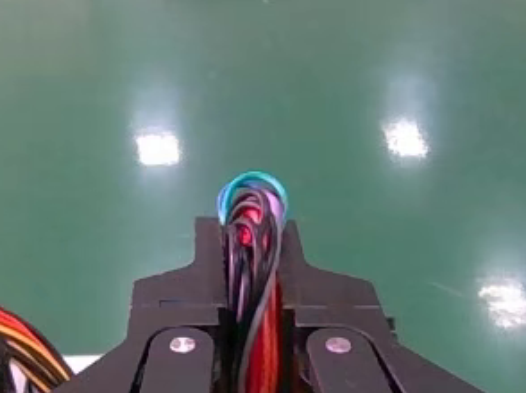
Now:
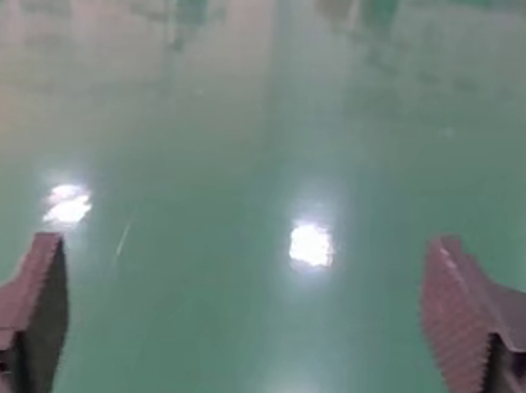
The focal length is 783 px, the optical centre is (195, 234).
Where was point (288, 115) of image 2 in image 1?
[107, 10]
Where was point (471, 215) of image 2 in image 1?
[301, 82]
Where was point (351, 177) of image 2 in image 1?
[179, 64]
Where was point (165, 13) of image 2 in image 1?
out of view
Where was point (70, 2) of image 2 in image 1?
out of view
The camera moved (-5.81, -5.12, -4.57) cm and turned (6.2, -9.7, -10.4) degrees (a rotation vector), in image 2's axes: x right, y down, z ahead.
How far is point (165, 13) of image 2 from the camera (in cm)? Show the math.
In image 1: out of view, so can't triangulate
Estimated depth ≈ 353.1 cm
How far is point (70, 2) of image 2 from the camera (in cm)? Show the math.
In image 1: out of view, so can't triangulate
Estimated depth ≈ 358.5 cm
